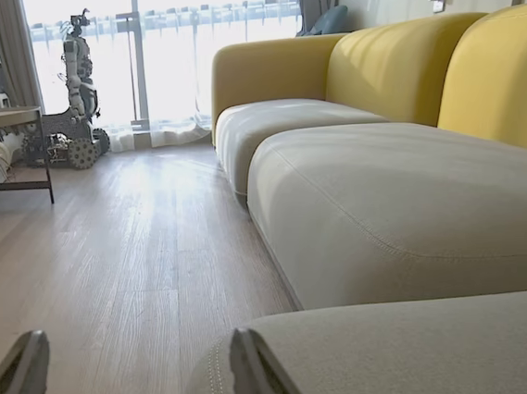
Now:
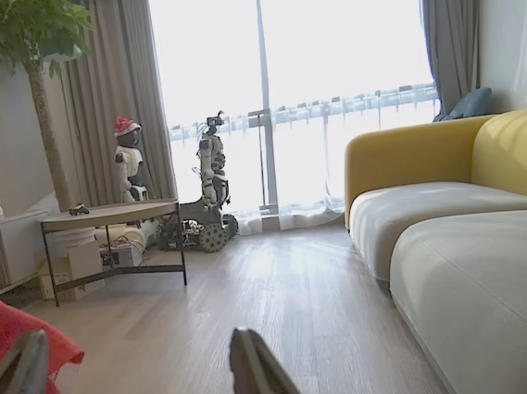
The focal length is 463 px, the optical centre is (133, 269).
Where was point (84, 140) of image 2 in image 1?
out of view
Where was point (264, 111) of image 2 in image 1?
[133, 14]
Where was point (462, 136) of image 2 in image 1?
[319, 52]
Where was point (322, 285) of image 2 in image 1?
[188, 201]
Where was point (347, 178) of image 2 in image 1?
[214, 92]
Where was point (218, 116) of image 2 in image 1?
[83, 15]
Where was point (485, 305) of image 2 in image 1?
[326, 211]
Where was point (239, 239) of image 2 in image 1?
[111, 155]
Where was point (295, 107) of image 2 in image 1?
[165, 13]
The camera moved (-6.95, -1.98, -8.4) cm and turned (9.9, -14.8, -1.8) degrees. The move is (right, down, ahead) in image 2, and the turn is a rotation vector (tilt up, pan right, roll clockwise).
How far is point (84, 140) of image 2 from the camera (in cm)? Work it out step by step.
Match in image 1: out of view, so can't triangulate
Depth ≈ 398.7 cm
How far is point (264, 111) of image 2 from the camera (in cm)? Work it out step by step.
Match in image 1: (133, 14)
Lens distortion: small
Without the rotation = (133, 14) rotated by (-9.9, 14.8, 1.8) degrees = (258, 106)
Disparity in x = 258 - 264 = -6 px, too small to triangulate
Depth ≈ 381.5 cm
